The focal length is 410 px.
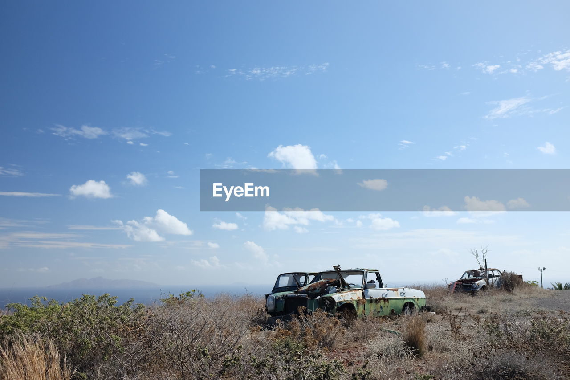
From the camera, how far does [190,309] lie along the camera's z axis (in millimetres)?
7844

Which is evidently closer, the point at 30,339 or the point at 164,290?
the point at 30,339

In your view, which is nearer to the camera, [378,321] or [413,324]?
[413,324]

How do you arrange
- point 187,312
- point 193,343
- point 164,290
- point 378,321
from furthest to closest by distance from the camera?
point 164,290 → point 378,321 → point 187,312 → point 193,343

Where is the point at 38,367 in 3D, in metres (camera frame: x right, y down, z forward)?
(-3.00, 2.16, 5.04)

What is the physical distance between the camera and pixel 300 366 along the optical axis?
5008 millimetres

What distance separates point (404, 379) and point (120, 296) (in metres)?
5.21

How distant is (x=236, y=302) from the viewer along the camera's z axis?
1592cm

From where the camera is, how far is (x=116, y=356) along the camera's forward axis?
19.4 ft

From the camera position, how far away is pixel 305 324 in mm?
8617

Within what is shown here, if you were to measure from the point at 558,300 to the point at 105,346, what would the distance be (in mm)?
18134

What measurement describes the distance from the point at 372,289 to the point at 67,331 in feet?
24.1

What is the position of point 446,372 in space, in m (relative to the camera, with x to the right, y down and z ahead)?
(2.33, 2.63, 5.98)

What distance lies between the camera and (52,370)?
519cm

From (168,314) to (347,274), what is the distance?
5.82m

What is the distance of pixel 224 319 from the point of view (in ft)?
27.5

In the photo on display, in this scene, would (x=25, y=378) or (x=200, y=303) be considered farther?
(x=200, y=303)

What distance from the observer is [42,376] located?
504 centimetres

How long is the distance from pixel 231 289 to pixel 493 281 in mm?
13056

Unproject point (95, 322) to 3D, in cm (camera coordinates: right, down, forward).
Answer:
(-285, 200, 624)

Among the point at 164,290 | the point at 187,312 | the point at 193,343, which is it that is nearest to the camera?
the point at 193,343

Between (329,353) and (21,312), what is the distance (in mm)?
5242

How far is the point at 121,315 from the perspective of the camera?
6605 millimetres
